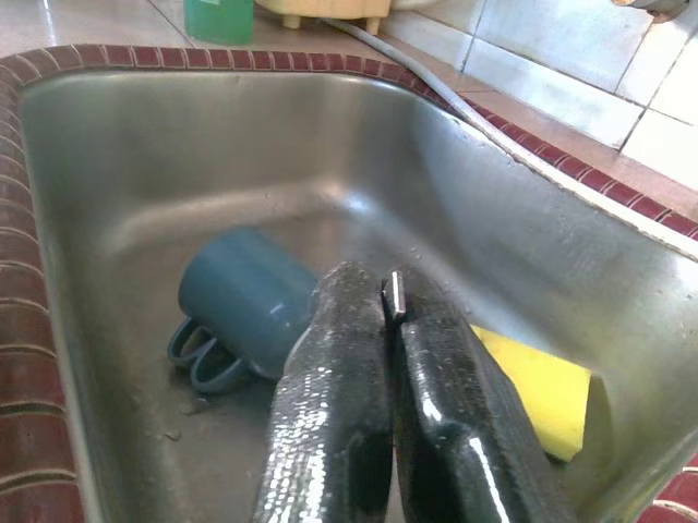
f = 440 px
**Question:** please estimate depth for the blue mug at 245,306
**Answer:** 0.291 m.

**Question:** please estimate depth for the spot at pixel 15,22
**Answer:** 0.350 m.

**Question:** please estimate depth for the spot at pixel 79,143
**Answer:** 0.326 m.

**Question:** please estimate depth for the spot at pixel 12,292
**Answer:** 0.140 m.

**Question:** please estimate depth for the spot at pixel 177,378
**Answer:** 0.308 m.

